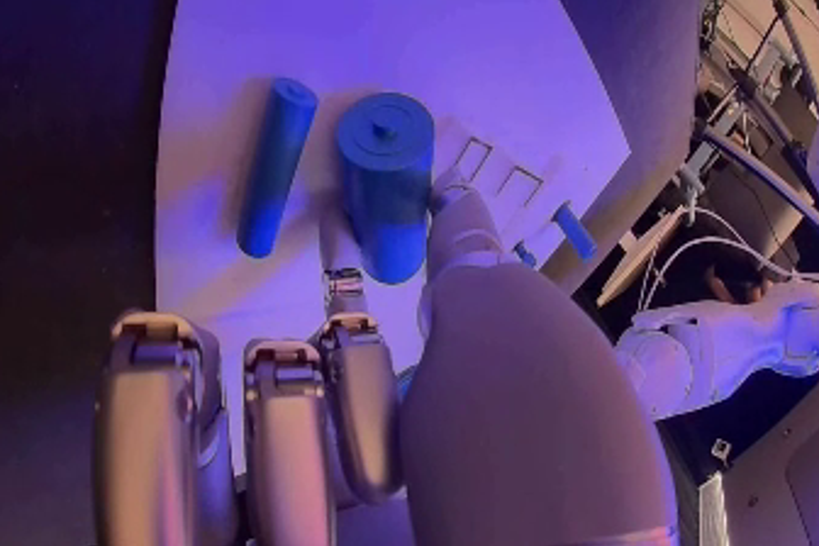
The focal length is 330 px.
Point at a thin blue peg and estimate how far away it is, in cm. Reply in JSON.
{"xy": [276, 162], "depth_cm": 8.9}
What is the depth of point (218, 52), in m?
0.070
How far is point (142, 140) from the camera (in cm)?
7.2
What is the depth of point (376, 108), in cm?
10.6
